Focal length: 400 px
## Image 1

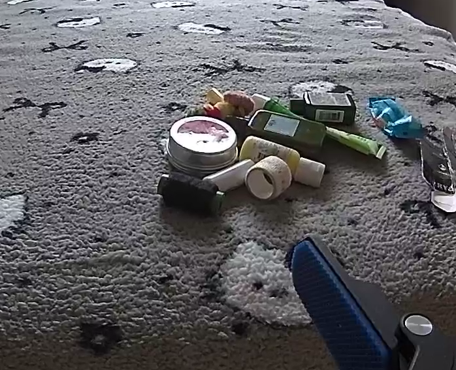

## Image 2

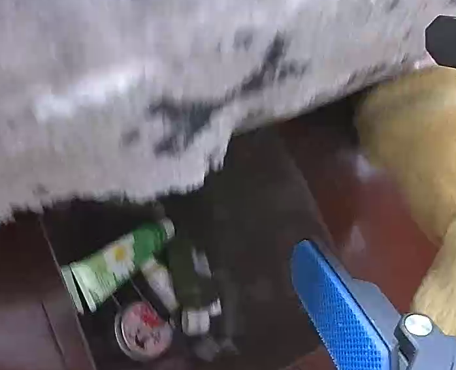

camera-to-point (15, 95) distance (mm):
114
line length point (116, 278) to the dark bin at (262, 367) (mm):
207
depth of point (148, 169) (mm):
203
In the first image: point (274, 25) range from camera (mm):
765
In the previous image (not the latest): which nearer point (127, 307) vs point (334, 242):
point (127, 307)
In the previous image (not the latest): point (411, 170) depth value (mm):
405
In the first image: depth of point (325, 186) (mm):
378
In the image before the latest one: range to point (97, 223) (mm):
309
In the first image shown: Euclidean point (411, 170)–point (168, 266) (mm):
278
